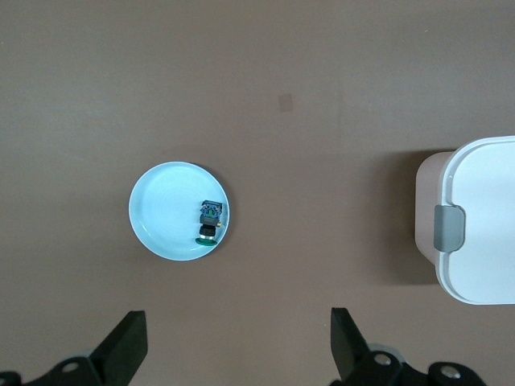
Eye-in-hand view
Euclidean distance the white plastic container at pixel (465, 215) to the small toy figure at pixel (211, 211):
38.9 centimeters.
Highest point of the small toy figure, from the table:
2.9 centimeters.
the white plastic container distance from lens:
41.7 centimeters.
